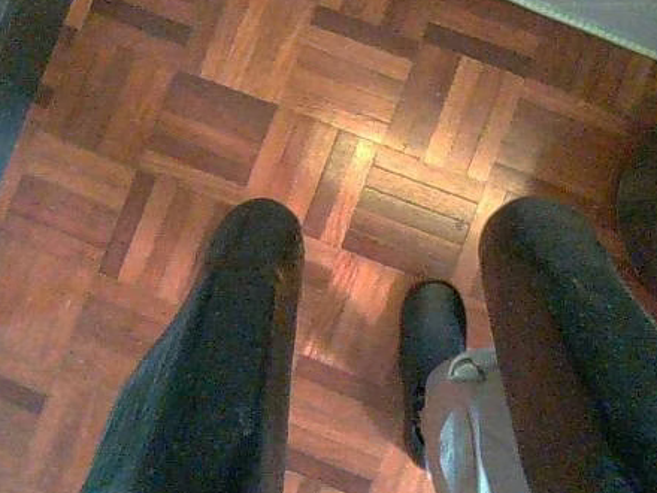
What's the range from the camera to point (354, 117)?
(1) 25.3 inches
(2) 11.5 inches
1
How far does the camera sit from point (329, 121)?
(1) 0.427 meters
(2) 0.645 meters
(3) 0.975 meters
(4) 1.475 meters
2
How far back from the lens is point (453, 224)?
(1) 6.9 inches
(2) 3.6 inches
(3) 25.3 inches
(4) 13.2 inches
3
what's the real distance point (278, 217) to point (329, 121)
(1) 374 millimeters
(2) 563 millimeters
2
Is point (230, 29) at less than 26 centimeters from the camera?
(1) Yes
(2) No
2
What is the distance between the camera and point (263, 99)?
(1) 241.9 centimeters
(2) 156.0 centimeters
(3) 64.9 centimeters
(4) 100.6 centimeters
3
